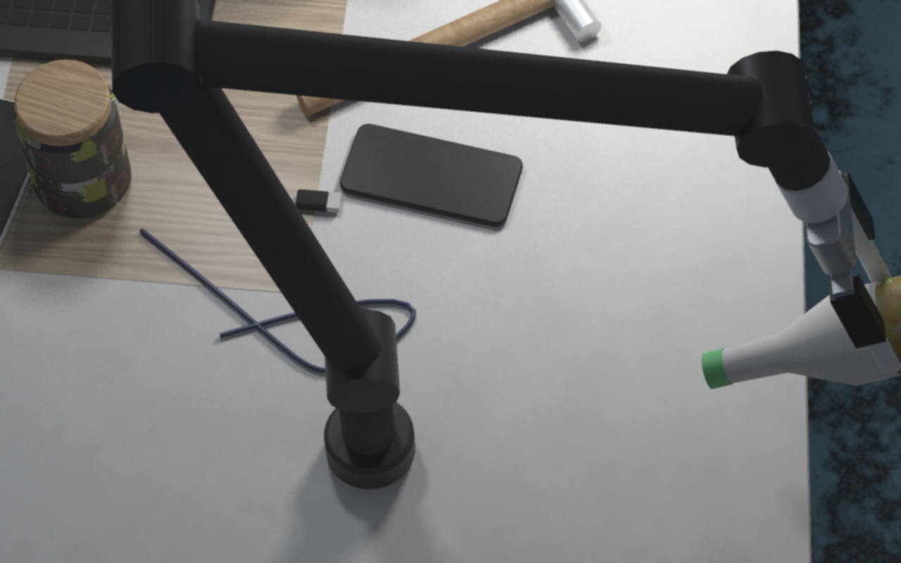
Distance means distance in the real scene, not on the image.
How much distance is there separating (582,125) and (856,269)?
1.003 meters

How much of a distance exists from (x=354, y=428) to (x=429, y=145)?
32.9 cm

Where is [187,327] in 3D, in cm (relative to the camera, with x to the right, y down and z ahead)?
(-22.4, 3.9, 226.6)

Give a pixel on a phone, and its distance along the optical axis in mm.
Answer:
(431, 174), 2329 mm

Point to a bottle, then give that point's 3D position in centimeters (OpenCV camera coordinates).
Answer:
(811, 347), at (28.2, 5.1, 207.5)

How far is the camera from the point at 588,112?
179.7cm

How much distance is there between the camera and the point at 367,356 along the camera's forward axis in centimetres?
202.9

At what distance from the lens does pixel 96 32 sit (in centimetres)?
240.9

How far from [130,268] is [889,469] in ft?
3.885

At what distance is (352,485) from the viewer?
7.160ft

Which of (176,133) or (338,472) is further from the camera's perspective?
(338,472)

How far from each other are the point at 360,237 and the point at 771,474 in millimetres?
414

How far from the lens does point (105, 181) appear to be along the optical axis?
89.93 inches

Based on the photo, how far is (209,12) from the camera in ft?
7.935

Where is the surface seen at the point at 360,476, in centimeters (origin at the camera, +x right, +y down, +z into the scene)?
(-7.4, 15.9, 216.3)

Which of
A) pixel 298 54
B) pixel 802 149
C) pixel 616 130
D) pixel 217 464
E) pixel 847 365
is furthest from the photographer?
pixel 616 130

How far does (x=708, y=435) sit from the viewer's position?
220.4cm

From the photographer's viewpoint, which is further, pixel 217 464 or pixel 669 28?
pixel 669 28

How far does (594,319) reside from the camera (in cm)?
226.2
